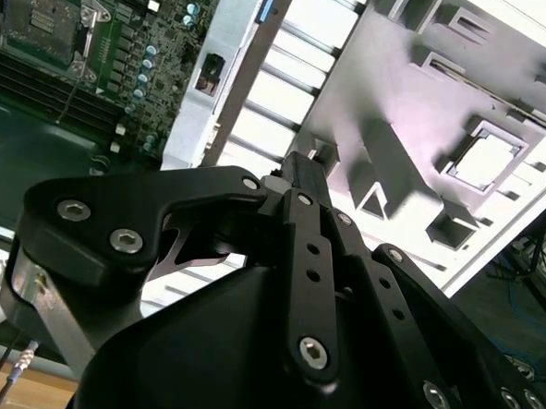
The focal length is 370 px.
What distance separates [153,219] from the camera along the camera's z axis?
85 millimetres

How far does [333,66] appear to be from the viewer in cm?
33.2

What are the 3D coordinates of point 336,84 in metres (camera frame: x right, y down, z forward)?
(0.059, -0.111, 0.336)

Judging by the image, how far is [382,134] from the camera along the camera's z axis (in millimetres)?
338

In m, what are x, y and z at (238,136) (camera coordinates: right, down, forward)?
(-0.035, -0.070, 0.373)

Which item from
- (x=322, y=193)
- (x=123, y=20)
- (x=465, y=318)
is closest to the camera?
(x=465, y=318)

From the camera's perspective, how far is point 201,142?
0.198m

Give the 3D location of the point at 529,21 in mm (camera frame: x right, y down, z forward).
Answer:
(217, -154, 301)

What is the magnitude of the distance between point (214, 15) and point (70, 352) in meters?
0.144

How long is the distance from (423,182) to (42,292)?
0.774 ft

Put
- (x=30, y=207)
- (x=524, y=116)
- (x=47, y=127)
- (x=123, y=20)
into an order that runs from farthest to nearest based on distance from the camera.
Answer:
(x=47, y=127) → (x=524, y=116) → (x=123, y=20) → (x=30, y=207)

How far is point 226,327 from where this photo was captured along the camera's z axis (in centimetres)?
7.2

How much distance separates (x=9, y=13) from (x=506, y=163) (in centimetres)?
46.6

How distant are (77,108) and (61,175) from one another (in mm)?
77

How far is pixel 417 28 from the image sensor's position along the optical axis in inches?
10.79

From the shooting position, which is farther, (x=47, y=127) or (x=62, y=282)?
(x=47, y=127)

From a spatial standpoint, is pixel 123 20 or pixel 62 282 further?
pixel 123 20

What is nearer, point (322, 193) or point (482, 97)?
point (322, 193)

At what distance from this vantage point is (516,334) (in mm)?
1732

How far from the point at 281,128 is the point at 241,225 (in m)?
0.267

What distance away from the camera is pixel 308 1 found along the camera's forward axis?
0.304 m

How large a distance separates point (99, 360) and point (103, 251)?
0.85 inches

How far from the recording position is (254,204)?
0.374 ft
